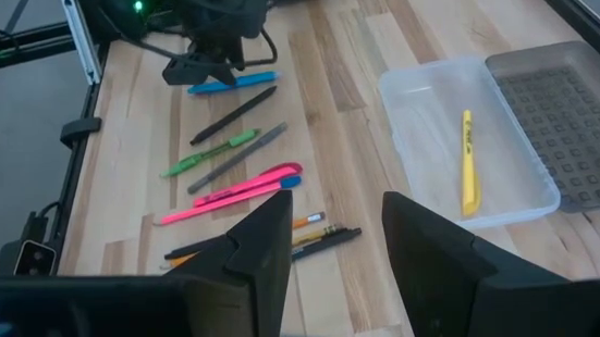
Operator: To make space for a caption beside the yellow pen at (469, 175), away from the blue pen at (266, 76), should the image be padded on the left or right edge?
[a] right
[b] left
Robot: a
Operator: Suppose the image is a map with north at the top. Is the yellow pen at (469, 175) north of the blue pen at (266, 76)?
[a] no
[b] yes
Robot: a
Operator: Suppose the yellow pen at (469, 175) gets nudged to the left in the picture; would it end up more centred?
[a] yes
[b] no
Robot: a
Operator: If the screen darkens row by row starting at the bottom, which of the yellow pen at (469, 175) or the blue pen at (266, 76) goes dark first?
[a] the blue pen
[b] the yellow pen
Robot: b
